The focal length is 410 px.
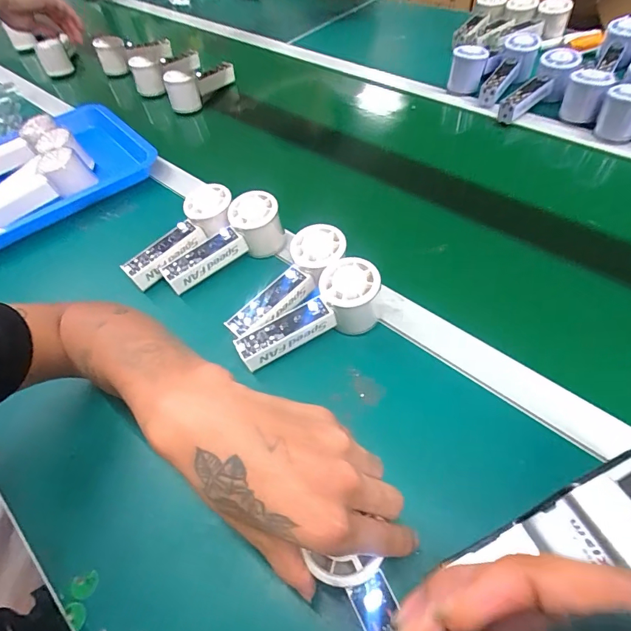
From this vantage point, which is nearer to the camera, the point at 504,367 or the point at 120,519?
the point at 120,519

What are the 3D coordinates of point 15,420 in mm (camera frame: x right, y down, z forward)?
(-293, 103, 399)

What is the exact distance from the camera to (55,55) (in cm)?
94.2

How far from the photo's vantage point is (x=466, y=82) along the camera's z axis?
2.491 ft

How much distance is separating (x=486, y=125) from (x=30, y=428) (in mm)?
778

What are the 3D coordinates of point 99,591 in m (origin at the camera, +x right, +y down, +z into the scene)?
(-0.159, 0.203, 0.300)

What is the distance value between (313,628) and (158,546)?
131 mm

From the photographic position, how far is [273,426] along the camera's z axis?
0.22 meters

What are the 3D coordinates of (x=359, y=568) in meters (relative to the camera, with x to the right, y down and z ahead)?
(0.027, 0.153, 0.246)

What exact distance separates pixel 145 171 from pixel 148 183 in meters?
0.03

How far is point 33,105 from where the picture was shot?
0.85 m

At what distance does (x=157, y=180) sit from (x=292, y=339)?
401mm

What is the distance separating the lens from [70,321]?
0.33 m

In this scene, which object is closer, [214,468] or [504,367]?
[214,468]

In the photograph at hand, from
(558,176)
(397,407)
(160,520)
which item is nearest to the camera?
(160,520)

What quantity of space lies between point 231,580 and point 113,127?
28.08 inches

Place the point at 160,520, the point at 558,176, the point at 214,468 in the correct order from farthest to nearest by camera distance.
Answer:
the point at 558,176 → the point at 160,520 → the point at 214,468

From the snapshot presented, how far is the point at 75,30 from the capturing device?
712mm

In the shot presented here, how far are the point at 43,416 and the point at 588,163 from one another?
80.9 centimetres

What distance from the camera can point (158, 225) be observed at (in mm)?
594

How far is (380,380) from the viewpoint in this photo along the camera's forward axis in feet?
1.27

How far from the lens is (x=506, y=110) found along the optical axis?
630 mm

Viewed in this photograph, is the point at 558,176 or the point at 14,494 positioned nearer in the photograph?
the point at 14,494
